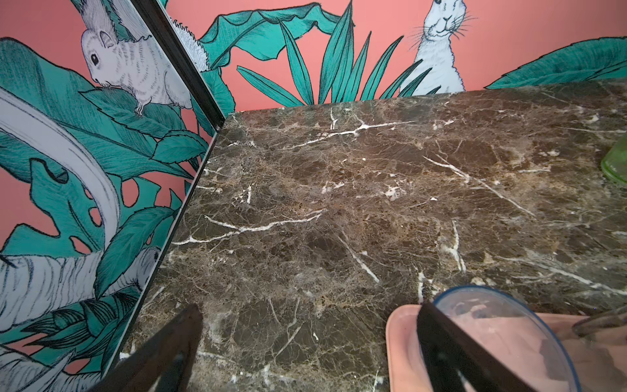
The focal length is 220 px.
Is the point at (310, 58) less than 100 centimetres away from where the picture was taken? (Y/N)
Y
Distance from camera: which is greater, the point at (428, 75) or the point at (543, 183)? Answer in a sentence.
Between the point at (428, 75) and the point at (543, 183), the more distant from the lens is the point at (428, 75).
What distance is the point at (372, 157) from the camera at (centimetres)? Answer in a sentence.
From the lens, the point at (372, 157) is about 42.5 centimetres away.
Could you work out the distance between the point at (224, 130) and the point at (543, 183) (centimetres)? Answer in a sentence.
distance from the point at (224, 130) to the point at (543, 183) is roughly 62.7 centimetres
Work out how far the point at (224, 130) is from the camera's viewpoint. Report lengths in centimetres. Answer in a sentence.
From the viewpoint of this photo, the point at (224, 130) is 56.1 centimetres away.
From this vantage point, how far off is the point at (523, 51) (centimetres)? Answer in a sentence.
Looking through the camera, the point at (523, 51) is about 41.7 centimetres away.
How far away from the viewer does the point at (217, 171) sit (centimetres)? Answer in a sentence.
The depth of the point at (217, 171) is 48.9 centimetres.
